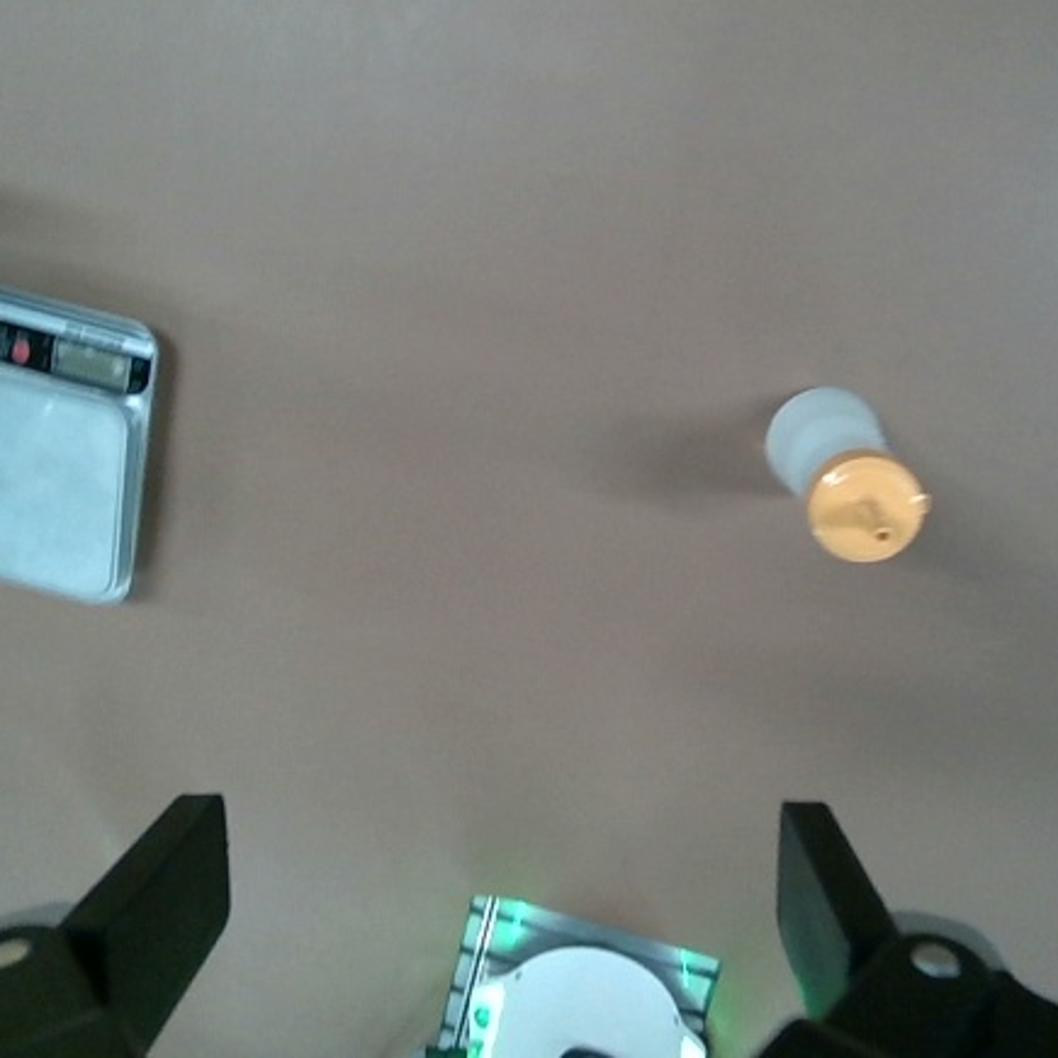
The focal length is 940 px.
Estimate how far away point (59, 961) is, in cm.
10.7
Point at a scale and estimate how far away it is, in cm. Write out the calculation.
Position in the image: (44, 383)
Edges: (18, 583), (53, 303)
Apparent size = √((53 - 18)² + (583 - 303)²) = 282 px
Actual size ≈ 19.7 cm
Distance from the camera = focal length × actual size / apparent size = 940 × 19.7 / 282 = 65.7 cm
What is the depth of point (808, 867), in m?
0.127
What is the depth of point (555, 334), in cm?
60.6
